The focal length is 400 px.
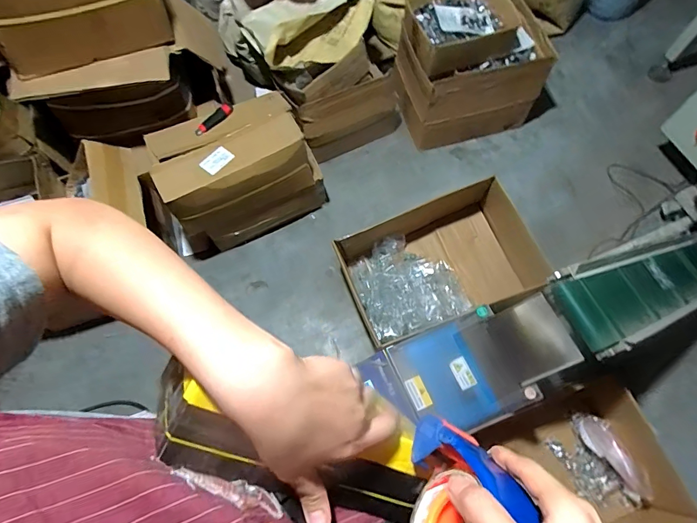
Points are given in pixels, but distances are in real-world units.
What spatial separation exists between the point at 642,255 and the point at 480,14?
92.1 centimetres

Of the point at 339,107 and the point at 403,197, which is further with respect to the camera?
the point at 403,197

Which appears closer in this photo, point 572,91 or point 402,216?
point 402,216

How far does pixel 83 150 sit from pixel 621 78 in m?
1.920

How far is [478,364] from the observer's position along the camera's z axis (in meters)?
1.023

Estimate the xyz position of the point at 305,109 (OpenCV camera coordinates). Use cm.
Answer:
(-14.6, -51.4, 136.6)

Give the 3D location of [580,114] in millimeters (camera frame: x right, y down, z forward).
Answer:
(927, -585, 1613)

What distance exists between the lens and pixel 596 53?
165.1 cm

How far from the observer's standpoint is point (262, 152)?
1.190m

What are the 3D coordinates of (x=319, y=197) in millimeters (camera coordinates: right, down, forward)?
(-107, -233, 1477)

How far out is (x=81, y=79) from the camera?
1.056 m

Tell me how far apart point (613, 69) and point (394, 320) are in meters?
1.357

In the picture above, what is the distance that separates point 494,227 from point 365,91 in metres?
0.645

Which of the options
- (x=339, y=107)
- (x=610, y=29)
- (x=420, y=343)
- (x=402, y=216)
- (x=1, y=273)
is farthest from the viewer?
(x=610, y=29)

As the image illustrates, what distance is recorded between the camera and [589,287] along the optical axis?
904 mm

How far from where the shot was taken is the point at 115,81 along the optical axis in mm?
1082

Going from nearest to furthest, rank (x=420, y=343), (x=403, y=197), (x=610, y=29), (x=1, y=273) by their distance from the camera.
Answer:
(x=1, y=273), (x=420, y=343), (x=403, y=197), (x=610, y=29)

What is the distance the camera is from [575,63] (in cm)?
170.0

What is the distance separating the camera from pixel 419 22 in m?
1.344

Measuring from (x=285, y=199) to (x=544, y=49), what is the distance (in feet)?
3.407

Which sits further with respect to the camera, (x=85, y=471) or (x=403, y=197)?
(x=403, y=197)

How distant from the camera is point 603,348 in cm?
84.1

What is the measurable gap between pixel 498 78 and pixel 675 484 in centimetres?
128.4
